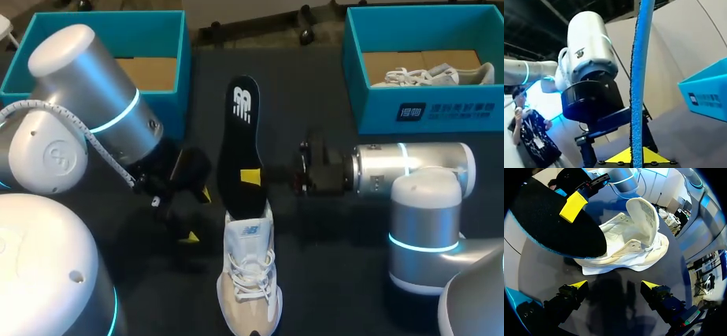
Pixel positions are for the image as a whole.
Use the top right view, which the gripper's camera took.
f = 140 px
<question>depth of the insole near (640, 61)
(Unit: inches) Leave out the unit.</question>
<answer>3.0</answer>
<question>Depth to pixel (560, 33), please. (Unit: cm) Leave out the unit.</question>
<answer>498.3</answer>
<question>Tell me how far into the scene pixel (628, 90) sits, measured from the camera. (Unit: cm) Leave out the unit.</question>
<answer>159.7</answer>
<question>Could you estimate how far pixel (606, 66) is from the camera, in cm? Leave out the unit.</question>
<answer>24.4</answer>
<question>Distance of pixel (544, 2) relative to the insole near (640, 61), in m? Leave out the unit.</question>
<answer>4.970</answer>
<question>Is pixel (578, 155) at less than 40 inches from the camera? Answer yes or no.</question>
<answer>No</answer>
